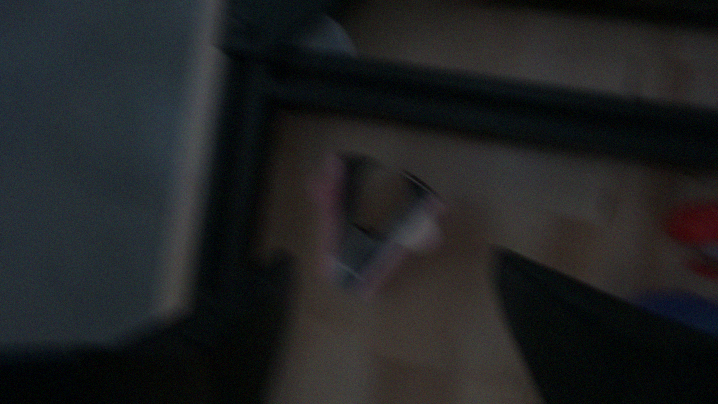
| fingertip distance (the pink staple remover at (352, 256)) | 0.039 metres |
